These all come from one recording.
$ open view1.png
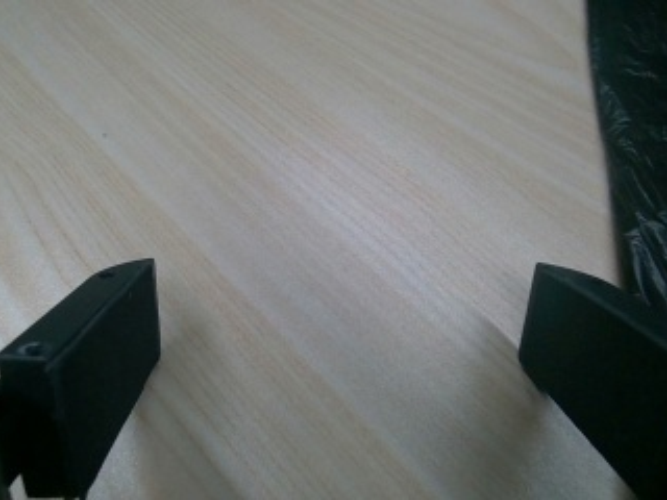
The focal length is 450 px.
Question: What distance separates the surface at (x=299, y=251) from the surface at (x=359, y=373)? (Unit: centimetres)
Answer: About 3.4 cm.

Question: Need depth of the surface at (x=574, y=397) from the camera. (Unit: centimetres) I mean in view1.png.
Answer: About 8.0 cm.

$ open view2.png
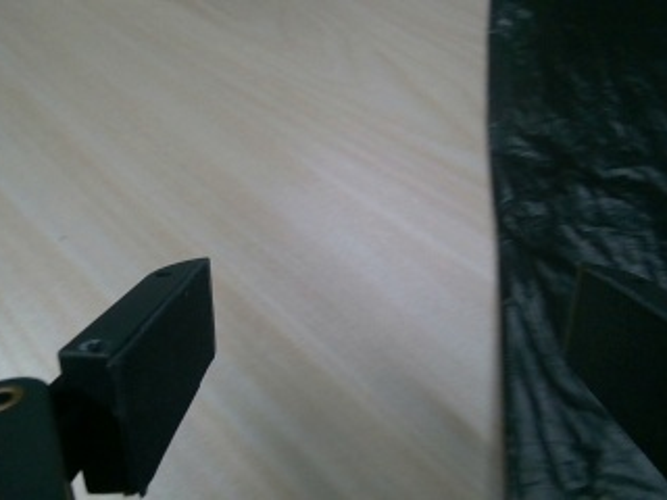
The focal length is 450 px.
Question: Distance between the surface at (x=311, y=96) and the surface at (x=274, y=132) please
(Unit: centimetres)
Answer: About 3.2 cm.

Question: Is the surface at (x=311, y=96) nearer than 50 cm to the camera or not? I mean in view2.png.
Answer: Yes.

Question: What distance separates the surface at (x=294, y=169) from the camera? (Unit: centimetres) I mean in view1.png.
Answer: About 12.7 cm.

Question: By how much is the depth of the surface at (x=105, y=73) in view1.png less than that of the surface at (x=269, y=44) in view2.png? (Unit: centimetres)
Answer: 13.0 cm.

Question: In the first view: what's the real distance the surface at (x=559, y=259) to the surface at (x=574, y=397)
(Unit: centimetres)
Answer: About 4.8 cm.

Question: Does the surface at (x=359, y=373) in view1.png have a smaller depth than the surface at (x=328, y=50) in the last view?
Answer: Yes.

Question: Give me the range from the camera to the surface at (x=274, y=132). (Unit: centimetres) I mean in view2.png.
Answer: About 23.6 cm.

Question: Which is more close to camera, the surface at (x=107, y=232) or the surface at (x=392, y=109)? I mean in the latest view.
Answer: The surface at (x=107, y=232).

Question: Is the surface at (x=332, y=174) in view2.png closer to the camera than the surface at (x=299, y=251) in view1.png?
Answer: No.

